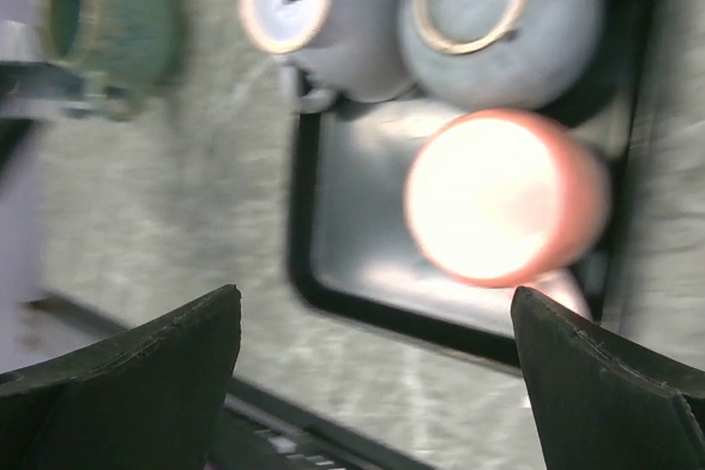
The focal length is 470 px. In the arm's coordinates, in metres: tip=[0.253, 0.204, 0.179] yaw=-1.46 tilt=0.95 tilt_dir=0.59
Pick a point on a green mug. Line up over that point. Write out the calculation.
Green mug: at (110, 29)
Where the gripper would land: (475, 270)
Gap right in the image: about -0.330 m
Gap up in the image: about 0.178 m
Image right, in the arm's axes = (cos(yaw), sin(yaw)) = (cos(-1.46), sin(-1.46)) = (0.111, -0.994)
Image up, in the arm's axes = (-sin(yaw), cos(yaw)) = (0.994, 0.111)
Move = gap right * image right + gap up * image up = -0.330 * (0.111, -0.994) + 0.178 * (0.994, 0.111) = (0.140, 0.348) m
Target = tip + move = (0.253, 0.204) + (0.140, 0.348) = (0.393, 0.552) m
Distance to move = sqrt(0.140^2 + 0.348^2) = 0.375 m
Lined up already (within 0.02 m)? 0.375 >= 0.02, so no
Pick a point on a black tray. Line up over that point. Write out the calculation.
Black tray: at (355, 263)
Where the gripper would land: (475, 270)
Gap right in the image: about -0.135 m
Gap up in the image: about -0.014 m
Image right, in the arm's axes = (cos(yaw), sin(yaw)) = (cos(-1.46), sin(-1.46)) = (0.111, -0.994)
Image up, in the arm's axes = (-sin(yaw), cos(yaw)) = (0.994, 0.111)
Move = gap right * image right + gap up * image up = -0.135 * (0.111, -0.994) + (-0.014) * (0.994, 0.111) = (-0.029, 0.133) m
Target = tip + move = (0.253, 0.204) + (-0.029, 0.133) = (0.224, 0.337) m
Distance to move = sqrt((-0.029)^2 + 0.133^2) = 0.136 m
Lined up already (within 0.02 m)? 0.136 >= 0.02, so no
